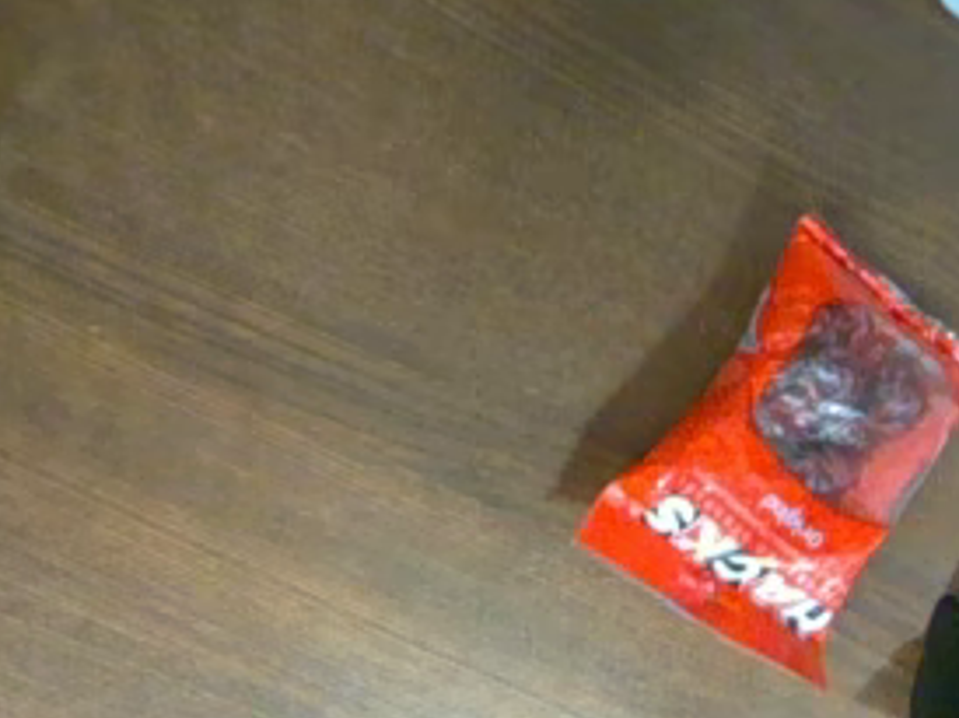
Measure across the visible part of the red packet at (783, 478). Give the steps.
Actual size ~ 15.6 cm
Edge pixels: (696, 614), (901, 296)
Apparent size = sqrt((901 - 696)**2 + (614 - 296)**2) = 378 px
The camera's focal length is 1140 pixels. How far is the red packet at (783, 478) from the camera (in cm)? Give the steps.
Depth = focal length * actual size / apparent size = 1140 * 15.6 / 378 = 47.0 cm
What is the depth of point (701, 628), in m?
0.476
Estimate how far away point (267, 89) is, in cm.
44.8
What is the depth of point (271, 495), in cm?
44.2
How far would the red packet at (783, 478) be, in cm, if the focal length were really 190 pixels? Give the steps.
Depth = focal length * actual size / apparent size = 190 * 15.6 / 378 = 7.8 cm
